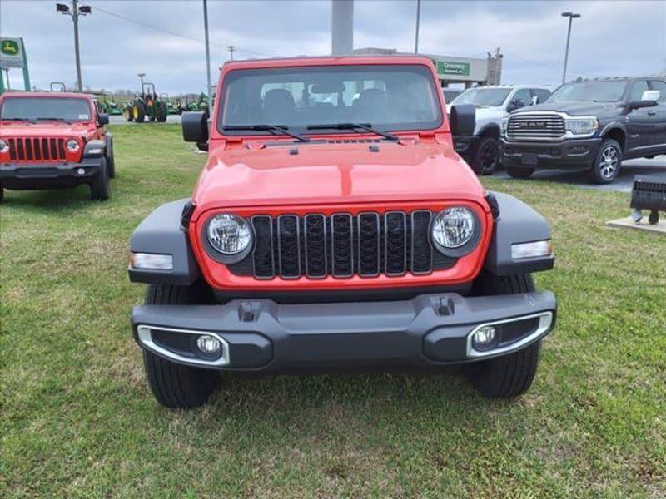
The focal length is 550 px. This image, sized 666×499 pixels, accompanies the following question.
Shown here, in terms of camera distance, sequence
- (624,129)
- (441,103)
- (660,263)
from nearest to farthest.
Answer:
(441,103)
(660,263)
(624,129)

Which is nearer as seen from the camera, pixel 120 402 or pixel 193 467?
pixel 193 467

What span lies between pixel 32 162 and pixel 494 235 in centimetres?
750

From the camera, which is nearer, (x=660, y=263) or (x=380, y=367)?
(x=380, y=367)

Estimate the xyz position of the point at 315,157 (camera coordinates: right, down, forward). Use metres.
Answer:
(-0.09, -0.47, 2.86)

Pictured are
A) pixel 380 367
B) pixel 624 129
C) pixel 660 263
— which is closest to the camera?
pixel 380 367

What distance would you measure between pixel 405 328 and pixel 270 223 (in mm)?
724

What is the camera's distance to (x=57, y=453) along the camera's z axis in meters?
2.62

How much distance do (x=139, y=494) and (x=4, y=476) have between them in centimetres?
65

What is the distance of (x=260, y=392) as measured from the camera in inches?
123

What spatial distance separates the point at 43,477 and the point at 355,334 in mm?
1554

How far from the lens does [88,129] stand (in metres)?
8.65

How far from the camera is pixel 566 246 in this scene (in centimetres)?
589

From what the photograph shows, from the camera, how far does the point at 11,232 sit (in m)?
6.67

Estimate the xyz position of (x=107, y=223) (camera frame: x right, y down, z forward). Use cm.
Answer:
(-297, -35, 731)

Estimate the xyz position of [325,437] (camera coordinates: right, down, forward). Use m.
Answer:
(-0.04, 0.93, 2.76)

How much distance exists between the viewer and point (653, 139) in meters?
10.6

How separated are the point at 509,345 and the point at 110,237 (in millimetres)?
5408

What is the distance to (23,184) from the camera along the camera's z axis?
7.95m

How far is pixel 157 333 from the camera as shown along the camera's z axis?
238 centimetres

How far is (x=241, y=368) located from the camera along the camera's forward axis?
7.56 feet

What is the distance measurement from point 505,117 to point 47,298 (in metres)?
9.52
